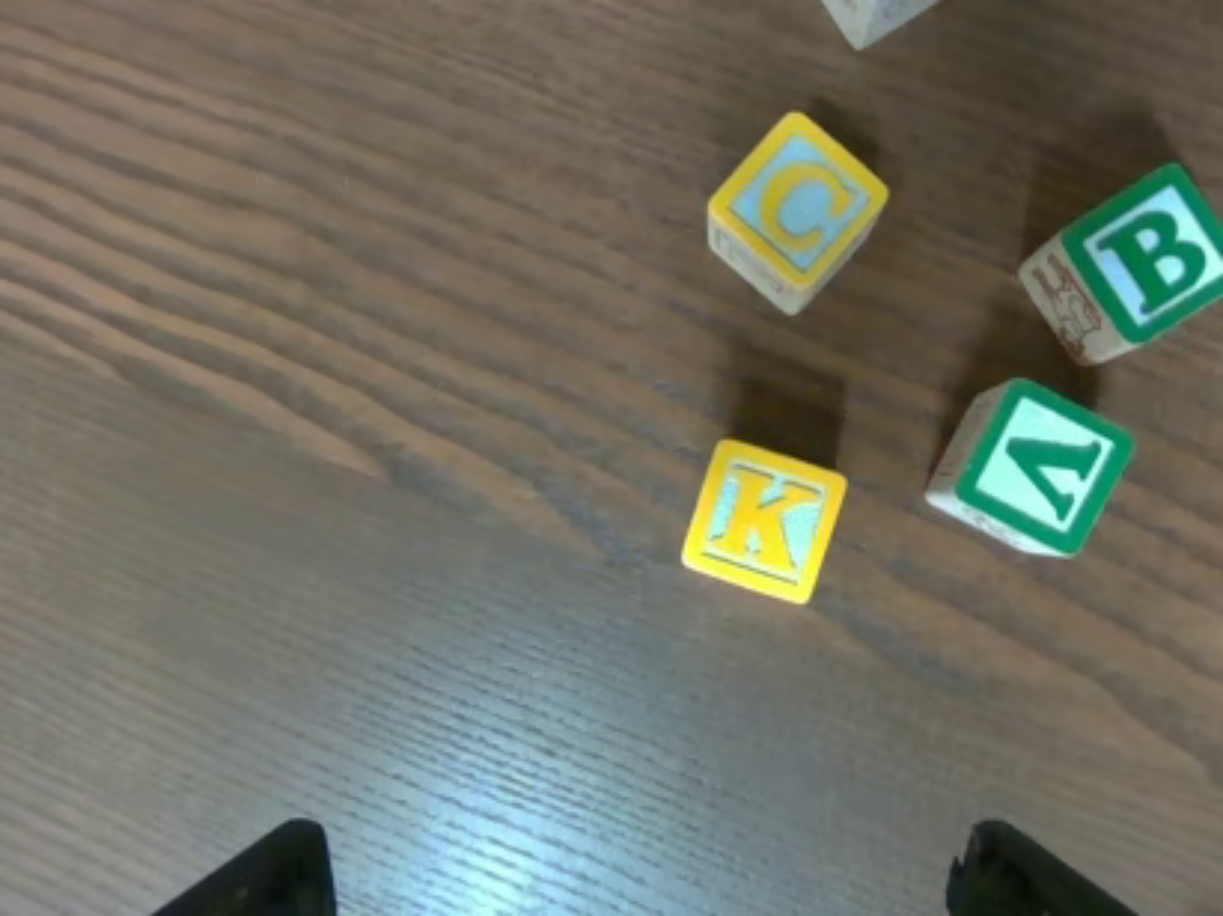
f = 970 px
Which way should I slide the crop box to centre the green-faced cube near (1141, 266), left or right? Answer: right
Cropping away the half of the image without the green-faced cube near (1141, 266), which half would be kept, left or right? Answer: right
